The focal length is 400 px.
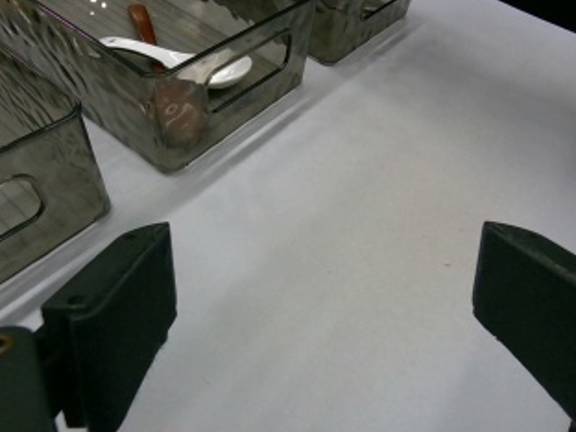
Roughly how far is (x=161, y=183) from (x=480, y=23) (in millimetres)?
401

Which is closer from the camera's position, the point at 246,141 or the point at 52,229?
the point at 52,229

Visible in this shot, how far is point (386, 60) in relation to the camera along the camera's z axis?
0.37 m

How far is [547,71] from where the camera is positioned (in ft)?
1.32

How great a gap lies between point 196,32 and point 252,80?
0.269ft

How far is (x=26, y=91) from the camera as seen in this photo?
0.22 m

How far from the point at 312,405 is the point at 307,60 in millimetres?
284

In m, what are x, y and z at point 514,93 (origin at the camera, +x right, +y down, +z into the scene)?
(0.212, -0.115, 0.370)

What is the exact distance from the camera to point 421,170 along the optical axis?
29.4cm

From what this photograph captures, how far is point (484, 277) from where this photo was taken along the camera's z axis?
0.09m

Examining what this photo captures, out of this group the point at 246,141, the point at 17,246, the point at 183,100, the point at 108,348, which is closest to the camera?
the point at 108,348

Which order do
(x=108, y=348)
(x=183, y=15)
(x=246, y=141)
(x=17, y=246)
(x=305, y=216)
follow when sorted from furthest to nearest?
(x=183, y=15), (x=246, y=141), (x=305, y=216), (x=17, y=246), (x=108, y=348)

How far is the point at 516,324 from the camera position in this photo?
0.08m

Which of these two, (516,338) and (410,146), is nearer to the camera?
(516,338)

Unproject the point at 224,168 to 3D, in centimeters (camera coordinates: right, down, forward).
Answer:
(-4.3, -3.2, 27.1)

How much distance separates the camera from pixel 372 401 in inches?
7.72

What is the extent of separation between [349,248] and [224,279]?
3.10 inches

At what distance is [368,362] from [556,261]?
0.15 meters

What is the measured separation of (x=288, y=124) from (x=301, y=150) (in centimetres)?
2.8

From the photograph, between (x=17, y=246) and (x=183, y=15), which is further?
(x=183, y=15)

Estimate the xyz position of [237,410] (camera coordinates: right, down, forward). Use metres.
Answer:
(-0.024, 0.091, 0.187)

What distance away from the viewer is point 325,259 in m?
0.24

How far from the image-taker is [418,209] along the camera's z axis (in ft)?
0.89
